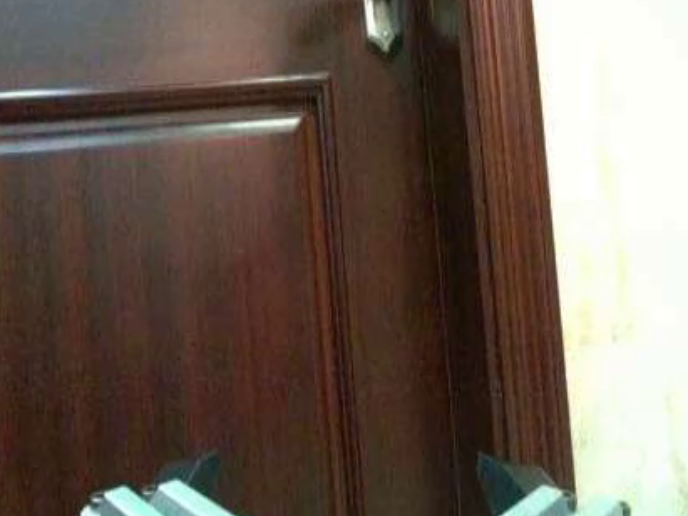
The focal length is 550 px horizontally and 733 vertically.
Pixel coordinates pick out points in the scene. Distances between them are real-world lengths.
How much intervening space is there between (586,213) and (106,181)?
50.5cm

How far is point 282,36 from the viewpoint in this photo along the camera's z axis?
0.61 metres

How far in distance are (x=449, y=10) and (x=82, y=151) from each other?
15.72 inches

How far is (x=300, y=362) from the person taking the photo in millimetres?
596

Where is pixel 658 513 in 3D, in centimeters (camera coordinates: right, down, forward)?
(33.5, 20.5, 57.9)

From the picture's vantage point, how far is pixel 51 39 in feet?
1.81

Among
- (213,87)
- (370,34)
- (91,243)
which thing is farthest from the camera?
(370,34)

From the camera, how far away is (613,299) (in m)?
0.58

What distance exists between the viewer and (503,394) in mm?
539

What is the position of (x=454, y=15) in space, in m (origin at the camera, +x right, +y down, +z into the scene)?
(0.116, -0.190, 0.580)

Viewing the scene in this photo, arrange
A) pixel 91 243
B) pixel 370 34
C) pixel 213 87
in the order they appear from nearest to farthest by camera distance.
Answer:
pixel 91 243 → pixel 213 87 → pixel 370 34

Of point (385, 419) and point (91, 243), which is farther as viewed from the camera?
point (385, 419)

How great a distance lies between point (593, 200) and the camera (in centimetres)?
58.7

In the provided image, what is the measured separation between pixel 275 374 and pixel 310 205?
146mm

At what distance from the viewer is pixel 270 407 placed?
1.918 feet

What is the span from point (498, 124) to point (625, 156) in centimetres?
16.3

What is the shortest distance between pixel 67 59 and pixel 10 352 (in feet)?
0.76

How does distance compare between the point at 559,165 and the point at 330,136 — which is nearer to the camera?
the point at 559,165

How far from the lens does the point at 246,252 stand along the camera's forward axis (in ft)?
1.93

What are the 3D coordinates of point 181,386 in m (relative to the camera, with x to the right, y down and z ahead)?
(-0.171, 0.102, 0.562)

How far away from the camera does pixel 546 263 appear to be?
54.1 cm

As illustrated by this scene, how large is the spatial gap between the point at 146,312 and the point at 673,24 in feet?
2.07

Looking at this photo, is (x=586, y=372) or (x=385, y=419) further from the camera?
(x=385, y=419)
